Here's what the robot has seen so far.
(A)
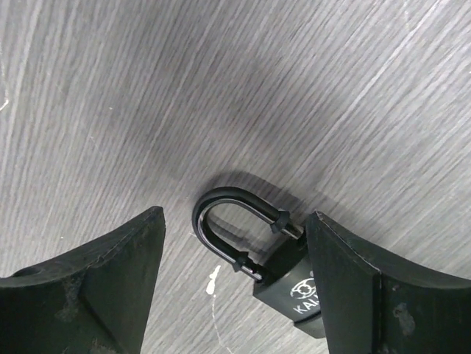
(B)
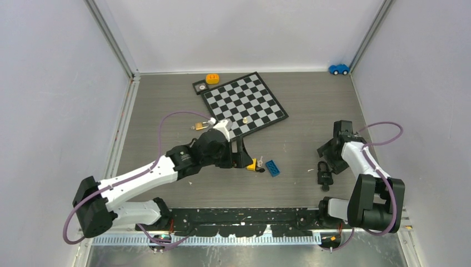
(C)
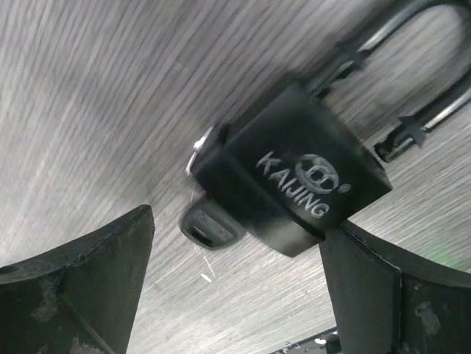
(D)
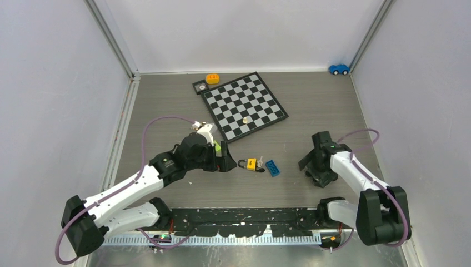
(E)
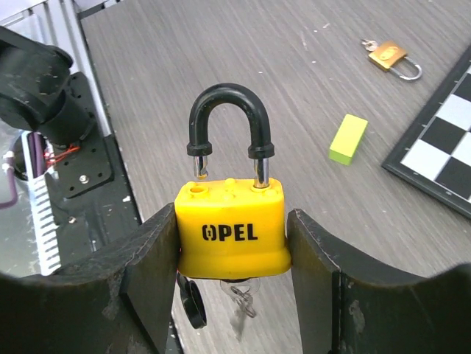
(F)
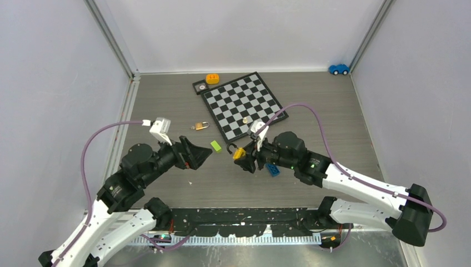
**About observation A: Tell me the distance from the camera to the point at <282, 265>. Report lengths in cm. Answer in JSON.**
{"estimate_cm": 16.5}

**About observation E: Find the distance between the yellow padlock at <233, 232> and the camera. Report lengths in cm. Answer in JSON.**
{"estimate_cm": 12.7}

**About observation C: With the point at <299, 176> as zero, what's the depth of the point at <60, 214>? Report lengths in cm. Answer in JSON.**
{"estimate_cm": 6.0}

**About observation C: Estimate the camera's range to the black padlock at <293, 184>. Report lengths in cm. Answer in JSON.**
{"estimate_cm": 10.7}

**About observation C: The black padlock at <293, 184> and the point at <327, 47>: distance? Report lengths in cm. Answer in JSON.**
{"estimate_cm": 4.6}

